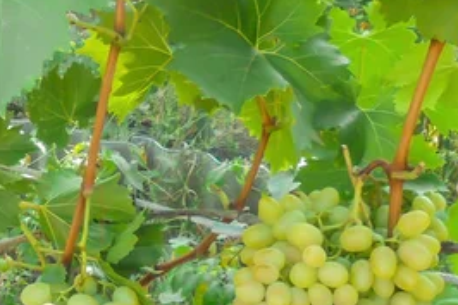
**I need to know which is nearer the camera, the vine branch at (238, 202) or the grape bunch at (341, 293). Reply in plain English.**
Looks like the grape bunch.

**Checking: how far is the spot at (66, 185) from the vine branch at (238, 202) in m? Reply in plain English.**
About 0.15 meters.

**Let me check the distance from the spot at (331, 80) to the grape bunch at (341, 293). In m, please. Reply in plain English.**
Looks like 0.19 meters.

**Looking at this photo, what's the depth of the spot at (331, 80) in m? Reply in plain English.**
Around 1.28 meters.

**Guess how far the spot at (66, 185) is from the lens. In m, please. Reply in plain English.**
Roughly 1.41 meters.

